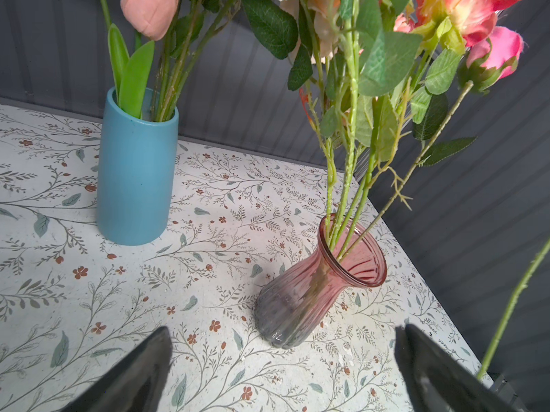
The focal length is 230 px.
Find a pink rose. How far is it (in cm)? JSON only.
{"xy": [506, 46], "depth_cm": 23.9}
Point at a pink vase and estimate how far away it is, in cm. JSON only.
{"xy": [297, 298], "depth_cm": 31.4}
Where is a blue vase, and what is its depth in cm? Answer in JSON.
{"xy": [139, 143], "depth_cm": 25.6}
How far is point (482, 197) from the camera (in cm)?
65.5
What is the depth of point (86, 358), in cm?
26.9
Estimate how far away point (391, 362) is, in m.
0.467
